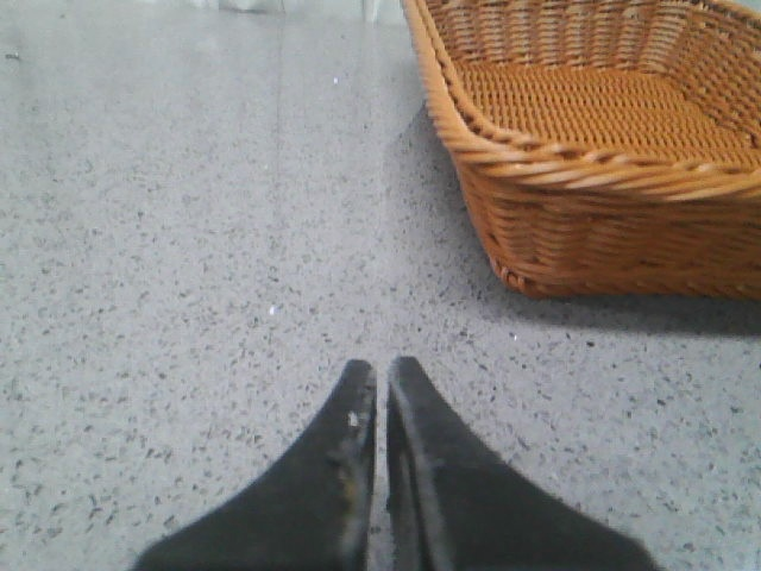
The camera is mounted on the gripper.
**Question:** Need the vertical delta between the gripper's pointing axis and the brown wicker basket located at (598, 121) in gripper coordinates.
**Answer:** 2.5cm up.

**Question:** The gripper needs to line up with the brown wicker basket located at (598, 121); what side-to-side move does that take?
**Answer:** 14.0cm right.

**Question:** Report the distance the brown wicker basket located at (598, 121) lies ahead of the fingertips along the gripper's heading.
**Answer:** 27.7cm.

